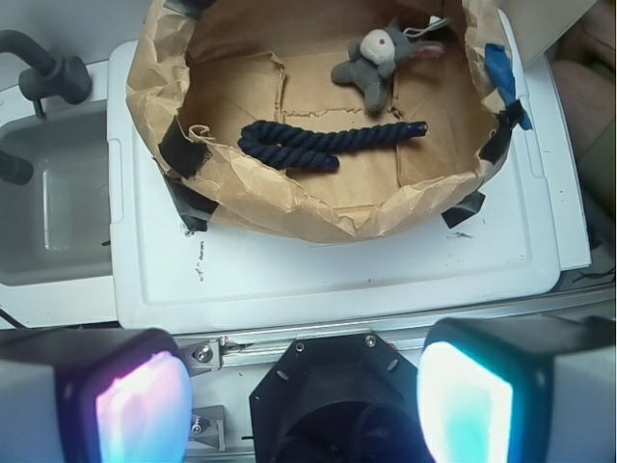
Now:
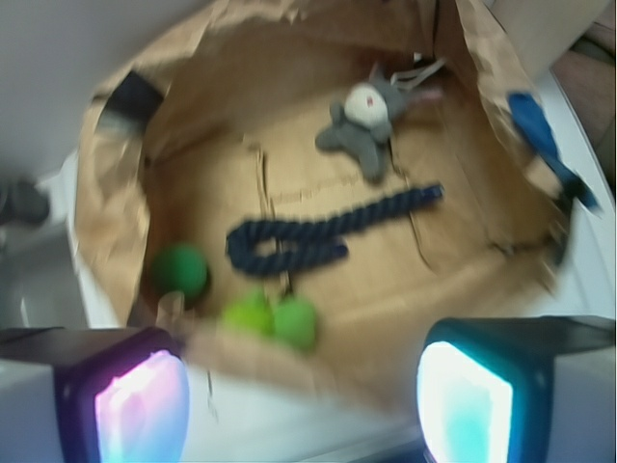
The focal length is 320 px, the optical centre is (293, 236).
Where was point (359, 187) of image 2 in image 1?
[359, 116]
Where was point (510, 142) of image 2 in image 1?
[481, 82]
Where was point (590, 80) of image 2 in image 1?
[589, 92]
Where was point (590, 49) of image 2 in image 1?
[598, 67]
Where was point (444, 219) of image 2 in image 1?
[424, 157]
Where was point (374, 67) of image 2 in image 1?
[393, 20]
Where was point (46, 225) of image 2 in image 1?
[86, 102]
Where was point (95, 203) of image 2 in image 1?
[154, 55]
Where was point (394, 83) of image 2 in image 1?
[405, 33]
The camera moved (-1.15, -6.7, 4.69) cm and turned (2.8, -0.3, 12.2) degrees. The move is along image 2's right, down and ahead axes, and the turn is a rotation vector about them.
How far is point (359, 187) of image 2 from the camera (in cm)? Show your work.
Same point in image 1: (359, 116)
Lens distortion: small
With the camera's turn undone = (359, 116) rotated by (-2.8, 0.3, -12.2) degrees = (335, 122)
Disparity in y = 122 - 187 = -65 px
Pixels from centre = 122 - 236 = -114 px
Depth = (focal length * move down - pixels from centre * move ahead) / disparity = (320 * (-6.7) - (-114) * 4.69) / (-65) = (-2144 - (-534.66)) / (-65) = -1609.34 / (-65) = 24.8 cm
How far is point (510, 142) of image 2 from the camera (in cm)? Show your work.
Same point in image 1: (481, 82)
Lens distortion: too large to triangulate
Estimated depth: about 15.6 cm
